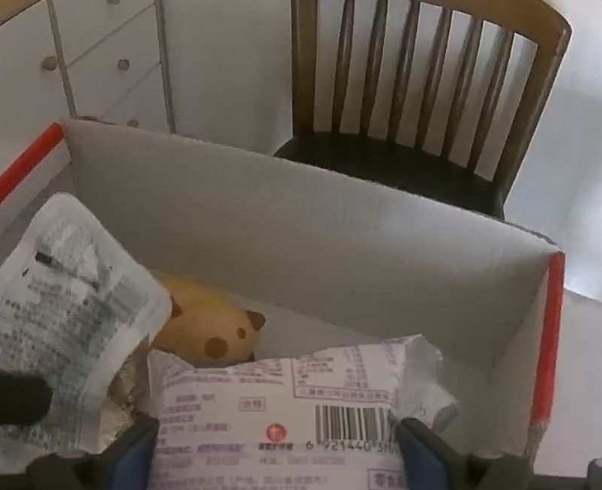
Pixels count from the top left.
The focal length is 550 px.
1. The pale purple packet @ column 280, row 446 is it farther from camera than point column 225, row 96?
no
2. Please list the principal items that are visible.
Packets, yellow-orange spotted object, box, chair, drawers
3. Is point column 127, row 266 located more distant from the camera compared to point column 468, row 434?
no
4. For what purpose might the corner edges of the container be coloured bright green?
The edges are red, not green.
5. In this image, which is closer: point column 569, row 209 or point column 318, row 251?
Point column 318, row 251 is closer.
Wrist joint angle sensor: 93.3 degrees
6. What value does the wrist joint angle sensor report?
The wrist joint angle sensor reports 93.3 degrees.
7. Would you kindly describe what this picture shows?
A gripper holds a printed packet over an open white box containing another packet and a yellow-orange object with brown spots, with a wooden chair and white drawers in the background.
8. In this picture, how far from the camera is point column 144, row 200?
It's roughly 31.5 cm from the lens.
